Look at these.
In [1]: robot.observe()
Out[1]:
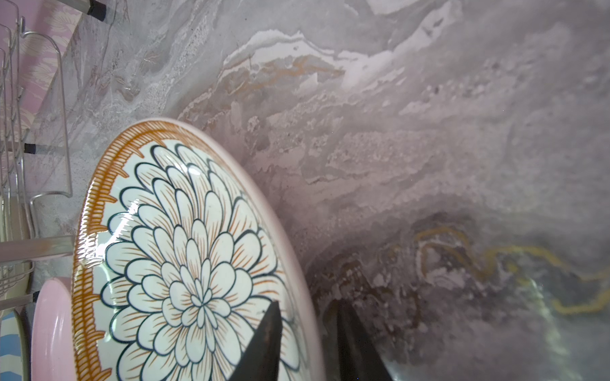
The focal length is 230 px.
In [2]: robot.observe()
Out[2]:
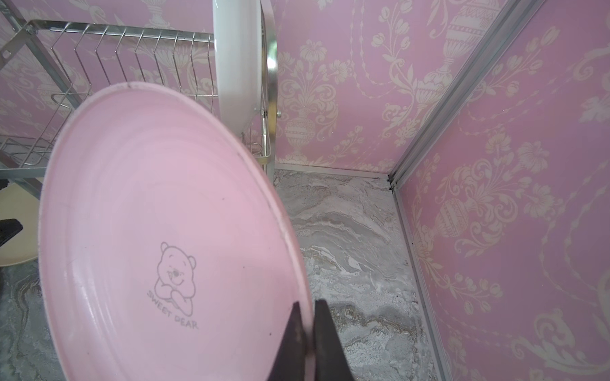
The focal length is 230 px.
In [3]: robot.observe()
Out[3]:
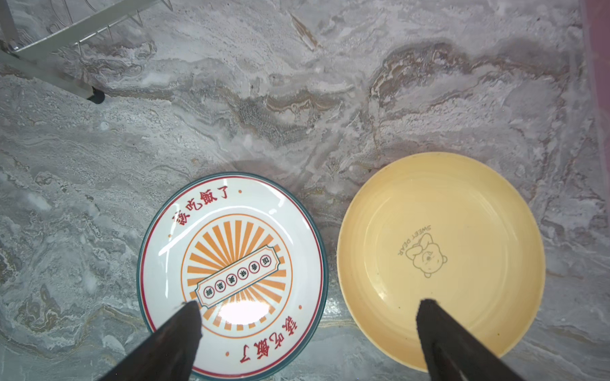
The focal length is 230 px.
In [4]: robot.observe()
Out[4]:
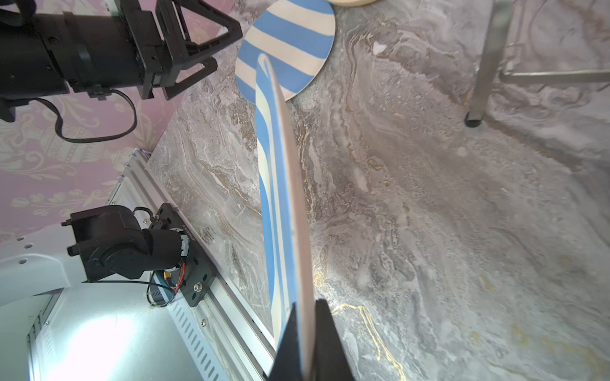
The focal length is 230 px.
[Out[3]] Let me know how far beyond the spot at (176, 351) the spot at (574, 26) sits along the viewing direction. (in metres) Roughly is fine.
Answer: 0.17 metres.
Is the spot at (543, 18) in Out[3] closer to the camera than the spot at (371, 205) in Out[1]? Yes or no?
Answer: No.
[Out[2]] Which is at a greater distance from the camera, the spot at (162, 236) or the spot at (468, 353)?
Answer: The spot at (468, 353).
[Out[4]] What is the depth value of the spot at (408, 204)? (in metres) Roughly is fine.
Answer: 0.26 metres.
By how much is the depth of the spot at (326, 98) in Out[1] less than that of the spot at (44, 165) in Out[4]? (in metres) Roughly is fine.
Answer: 0.37 metres.
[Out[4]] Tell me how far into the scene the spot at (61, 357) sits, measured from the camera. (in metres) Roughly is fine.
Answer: 0.54 metres.
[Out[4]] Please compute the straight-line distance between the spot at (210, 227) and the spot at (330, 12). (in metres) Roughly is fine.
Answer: 0.39 metres.
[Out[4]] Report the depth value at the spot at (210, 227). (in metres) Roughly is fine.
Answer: 0.40 metres.
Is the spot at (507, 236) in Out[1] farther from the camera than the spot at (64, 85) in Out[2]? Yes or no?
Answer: No.
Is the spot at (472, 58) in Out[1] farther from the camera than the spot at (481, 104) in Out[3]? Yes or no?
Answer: No.
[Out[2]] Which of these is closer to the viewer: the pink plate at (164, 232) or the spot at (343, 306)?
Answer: The pink plate at (164, 232).
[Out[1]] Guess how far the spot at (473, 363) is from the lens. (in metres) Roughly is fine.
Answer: 0.08 metres.
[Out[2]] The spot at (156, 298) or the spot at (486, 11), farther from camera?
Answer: The spot at (486, 11).
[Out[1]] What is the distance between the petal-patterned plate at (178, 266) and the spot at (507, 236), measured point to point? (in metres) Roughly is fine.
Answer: 0.18 metres.
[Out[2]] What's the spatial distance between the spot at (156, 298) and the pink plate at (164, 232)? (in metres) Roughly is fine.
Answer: 0.04 metres.
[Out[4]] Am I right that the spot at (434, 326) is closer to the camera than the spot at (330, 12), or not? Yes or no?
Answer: Yes.
